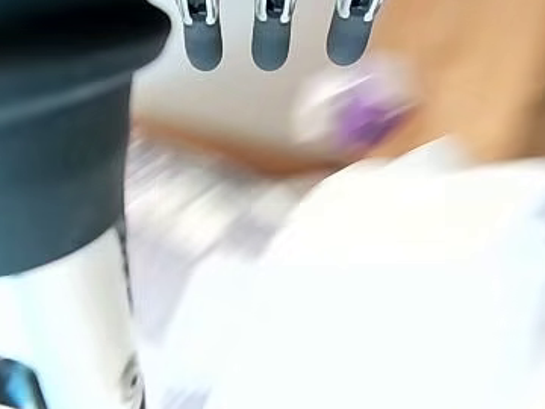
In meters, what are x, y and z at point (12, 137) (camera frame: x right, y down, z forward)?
(-0.032, -0.008, 0.054)

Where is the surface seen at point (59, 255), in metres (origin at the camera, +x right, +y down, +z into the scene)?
(-0.032, 0.008, 0.067)

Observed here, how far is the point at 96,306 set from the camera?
0.242 feet

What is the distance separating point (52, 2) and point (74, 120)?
0.050 ft

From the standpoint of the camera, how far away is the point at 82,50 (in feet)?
0.17

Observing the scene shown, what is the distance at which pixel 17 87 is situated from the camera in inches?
1.92

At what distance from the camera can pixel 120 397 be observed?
0.09 meters

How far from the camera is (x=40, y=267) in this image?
0.07m

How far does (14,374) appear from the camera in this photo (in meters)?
0.07

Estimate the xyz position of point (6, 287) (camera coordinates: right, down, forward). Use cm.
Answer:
(-3.9, 1.2, 6.5)

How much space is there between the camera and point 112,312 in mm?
77

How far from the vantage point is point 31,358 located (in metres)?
0.07

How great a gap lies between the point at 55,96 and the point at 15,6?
10mm

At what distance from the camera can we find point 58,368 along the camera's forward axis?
73 mm

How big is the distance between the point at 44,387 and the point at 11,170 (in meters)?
0.04
